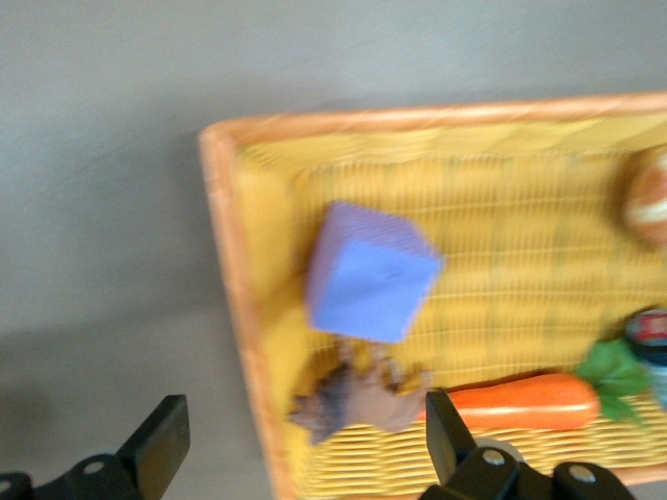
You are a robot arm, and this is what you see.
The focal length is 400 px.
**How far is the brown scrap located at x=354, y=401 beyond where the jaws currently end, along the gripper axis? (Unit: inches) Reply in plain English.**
To be level with the brown scrap located at x=354, y=401, the gripper must still advance 4.2 in.

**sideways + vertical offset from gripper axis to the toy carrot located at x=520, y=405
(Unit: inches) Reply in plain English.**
To line the gripper up with the toy carrot located at x=520, y=405 in its own frame, it should move 6.3 in right and 3.2 in down.

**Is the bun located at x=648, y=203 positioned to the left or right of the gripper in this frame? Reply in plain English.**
In the photo, the bun located at x=648, y=203 is found to the right of the gripper.

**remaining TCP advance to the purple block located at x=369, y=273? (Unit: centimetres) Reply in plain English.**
Along where the gripper points, the separation between its tips and the purple block located at x=369, y=273 is 6.8 cm.

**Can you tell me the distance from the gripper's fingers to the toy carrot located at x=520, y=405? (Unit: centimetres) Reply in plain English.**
The toy carrot located at x=520, y=405 is located 23.4 cm from the end effector's fingertips.

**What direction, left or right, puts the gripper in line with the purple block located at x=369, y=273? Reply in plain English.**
Aligning the TCP with the purple block located at x=369, y=273 requires a shift to the right.

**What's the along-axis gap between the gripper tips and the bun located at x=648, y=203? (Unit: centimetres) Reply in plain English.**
Looking down the gripper's axis, the fingertips are behind the bun located at x=648, y=203 by 10.5 cm.

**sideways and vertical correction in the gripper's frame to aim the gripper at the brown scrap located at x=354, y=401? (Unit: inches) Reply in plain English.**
Aligning the claw with the brown scrap located at x=354, y=401 in the tool frame takes 1.0 in right and 2.2 in down.

